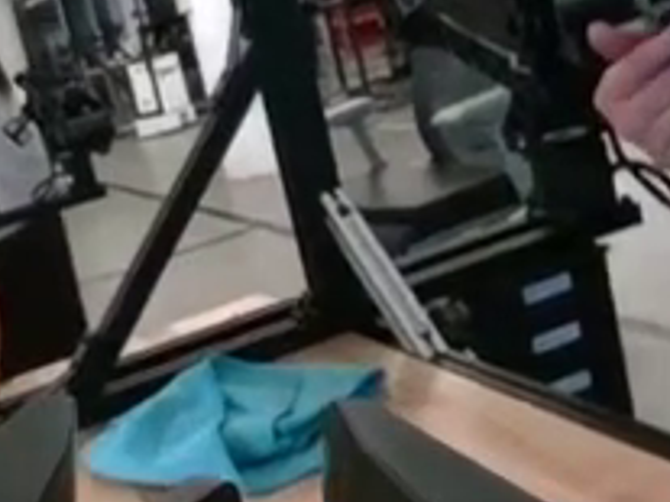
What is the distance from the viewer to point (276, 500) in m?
0.59

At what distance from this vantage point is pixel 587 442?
23.32 inches

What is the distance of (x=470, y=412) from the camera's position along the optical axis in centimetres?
65.8

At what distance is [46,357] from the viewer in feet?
2.44

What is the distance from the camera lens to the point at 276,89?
809 mm

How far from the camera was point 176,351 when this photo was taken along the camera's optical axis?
83.6cm

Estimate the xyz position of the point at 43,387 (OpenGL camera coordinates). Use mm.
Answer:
(-216, -101, -753)

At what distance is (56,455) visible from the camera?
0.09 metres

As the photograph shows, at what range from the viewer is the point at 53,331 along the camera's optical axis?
0.74 metres

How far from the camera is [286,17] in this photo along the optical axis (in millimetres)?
804
